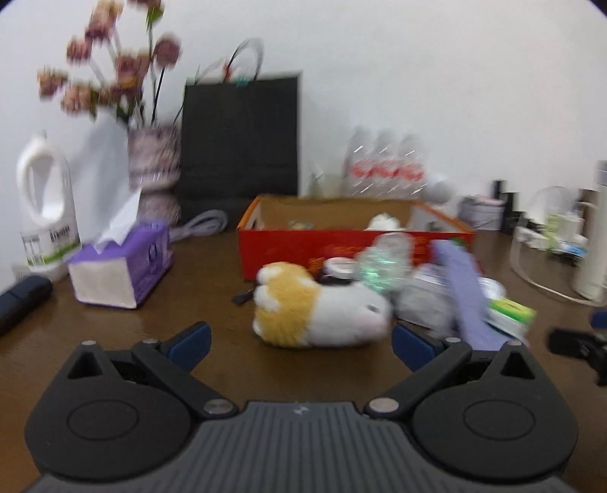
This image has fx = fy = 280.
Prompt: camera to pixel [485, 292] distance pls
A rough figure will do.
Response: ~27 centimeters

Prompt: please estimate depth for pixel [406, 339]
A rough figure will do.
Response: ~12 centimeters

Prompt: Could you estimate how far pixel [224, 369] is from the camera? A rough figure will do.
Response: ~22 centimeters

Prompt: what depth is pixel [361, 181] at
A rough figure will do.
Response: ~62 centimeters

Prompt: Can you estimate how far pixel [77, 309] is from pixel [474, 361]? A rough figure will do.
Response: ~39 centimeters

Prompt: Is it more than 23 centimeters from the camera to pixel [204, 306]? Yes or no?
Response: Yes

